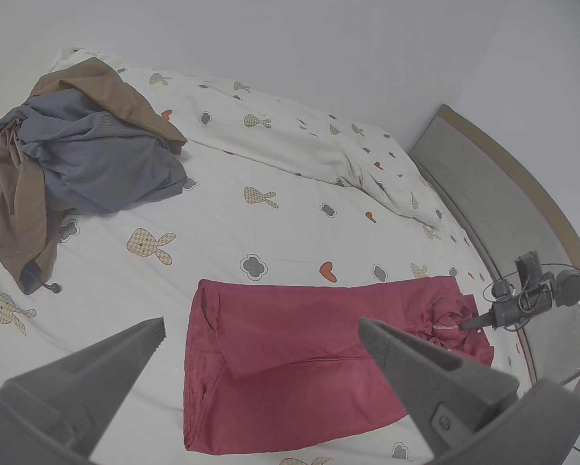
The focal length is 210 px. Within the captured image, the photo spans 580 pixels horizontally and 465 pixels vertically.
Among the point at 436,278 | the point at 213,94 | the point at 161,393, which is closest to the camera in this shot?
the point at 161,393

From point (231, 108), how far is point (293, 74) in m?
0.470

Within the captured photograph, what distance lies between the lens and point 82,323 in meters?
0.176

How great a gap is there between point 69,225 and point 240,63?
2.980 ft

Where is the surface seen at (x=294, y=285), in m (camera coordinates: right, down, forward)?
(0.009, 0.090, 0.351)

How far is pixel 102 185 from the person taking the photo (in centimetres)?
23.3

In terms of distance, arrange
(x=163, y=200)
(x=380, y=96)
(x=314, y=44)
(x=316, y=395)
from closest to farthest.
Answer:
(x=316, y=395) → (x=163, y=200) → (x=314, y=44) → (x=380, y=96)

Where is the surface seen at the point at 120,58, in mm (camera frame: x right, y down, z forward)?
(-675, -726, 501)

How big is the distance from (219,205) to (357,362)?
1.210ft

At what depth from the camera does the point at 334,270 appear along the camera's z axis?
16.00 inches

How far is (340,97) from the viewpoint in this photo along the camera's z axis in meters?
0.931

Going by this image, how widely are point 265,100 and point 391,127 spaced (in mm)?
794

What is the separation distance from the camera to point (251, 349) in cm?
23.7

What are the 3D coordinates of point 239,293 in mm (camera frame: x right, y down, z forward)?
(-67, 84, 273)

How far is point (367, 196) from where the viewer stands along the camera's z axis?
0.647 meters

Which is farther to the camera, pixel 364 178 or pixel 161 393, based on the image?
pixel 364 178

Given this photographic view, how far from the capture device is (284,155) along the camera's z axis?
568 mm

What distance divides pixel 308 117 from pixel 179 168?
60.8 centimetres

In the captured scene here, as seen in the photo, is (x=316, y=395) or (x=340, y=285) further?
(x=340, y=285)

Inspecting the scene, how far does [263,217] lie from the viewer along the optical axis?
0.424m

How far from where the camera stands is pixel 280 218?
1.446 feet

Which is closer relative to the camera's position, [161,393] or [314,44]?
[161,393]

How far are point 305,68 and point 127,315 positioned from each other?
108.4 cm
